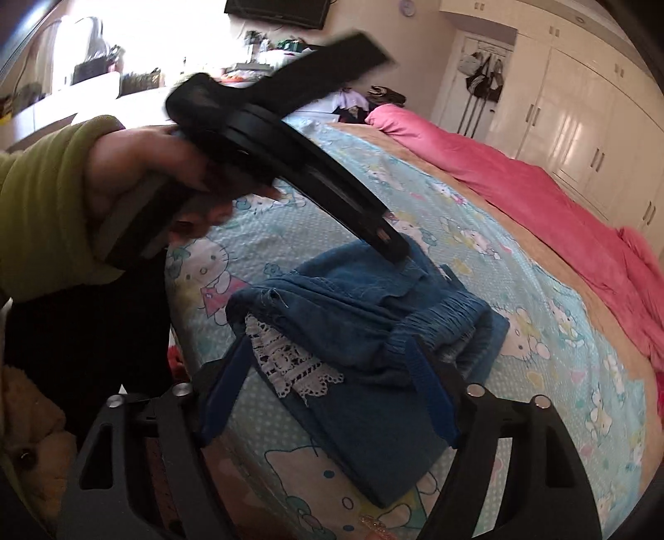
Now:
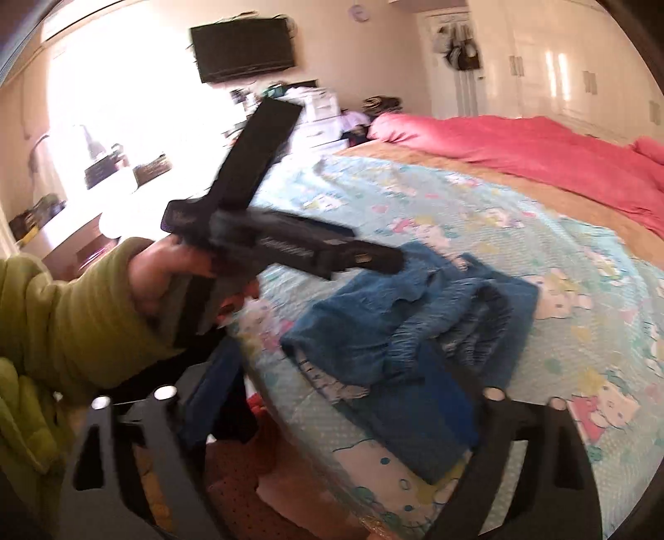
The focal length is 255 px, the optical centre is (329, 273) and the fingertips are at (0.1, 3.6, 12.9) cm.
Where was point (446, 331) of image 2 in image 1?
[449, 342]
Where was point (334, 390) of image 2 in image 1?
[284, 379]
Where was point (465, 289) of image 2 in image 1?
[471, 305]
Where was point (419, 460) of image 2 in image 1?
[372, 478]
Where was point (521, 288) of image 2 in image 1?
[498, 319]
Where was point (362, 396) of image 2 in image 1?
[320, 395]
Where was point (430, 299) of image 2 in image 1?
[427, 302]
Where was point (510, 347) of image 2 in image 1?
[479, 377]
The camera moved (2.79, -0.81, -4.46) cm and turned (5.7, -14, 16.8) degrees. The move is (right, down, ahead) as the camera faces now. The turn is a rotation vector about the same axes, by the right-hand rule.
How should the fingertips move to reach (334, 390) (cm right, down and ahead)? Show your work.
Same point in image 1: (284, 379)
Lens distortion: small
Corrected for the turn = (284, 379) rotated by (-5.7, 14, -16.8) degrees = (383, 410)
Shift in x = 383 − 334 = 49 px
Pixels from centre = 383 − 329 = 54 px
Depth = (focal length × move right − pixels from centre × move ahead) ÷ shift = (255 × 2.79 − 54 × (-4.46)) ÷ 49 = (711.45 − (-240.84)) ÷ 49 = 952.29 ÷ 49 = 19.4 cm
Right of the camera ≈ 0.4 cm
Down from the camera ≈ 9.6 cm
From the fingertips = (right, down, depth) − fingertips = (0.4, 9.6, 19.4) − (0.1, 3.6, 12.9) = (0.3, 6.0, 6.5) cm
Between the fingers? no
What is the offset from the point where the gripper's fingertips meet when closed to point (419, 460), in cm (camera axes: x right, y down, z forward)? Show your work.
Same point in image 1: (372, 478)
Lens distortion: too large to triangulate
Depth ≈ 13.6 cm
Right of the camera ≈ 6.4 cm
Down from the camera ≈ 13.2 cm
From the fingertips = (right, down, depth) − fingertips = (6.4, 13.2, 13.6) − (0.1, 3.6, 12.9) = (6.3, 9.6, 0.7) cm
Between the fingers? no
